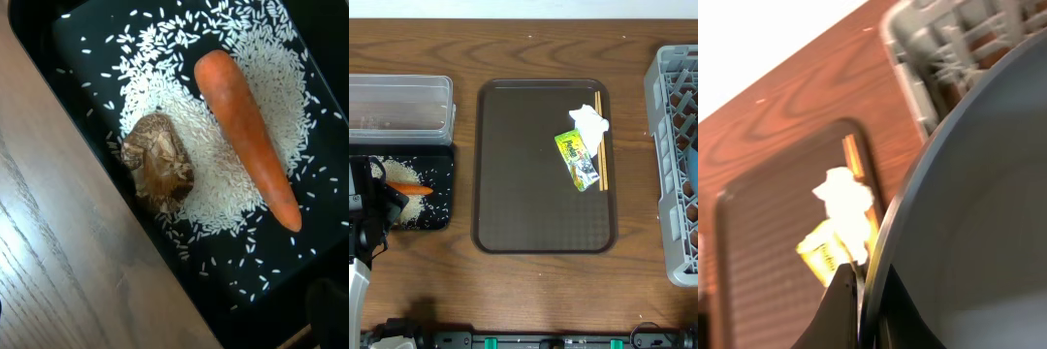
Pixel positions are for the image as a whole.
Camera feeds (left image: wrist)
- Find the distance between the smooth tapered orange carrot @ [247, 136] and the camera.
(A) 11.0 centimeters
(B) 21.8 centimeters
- (B) 21.8 centimeters
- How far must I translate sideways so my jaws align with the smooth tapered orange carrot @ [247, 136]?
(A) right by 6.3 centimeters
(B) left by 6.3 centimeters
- (A) right by 6.3 centimeters
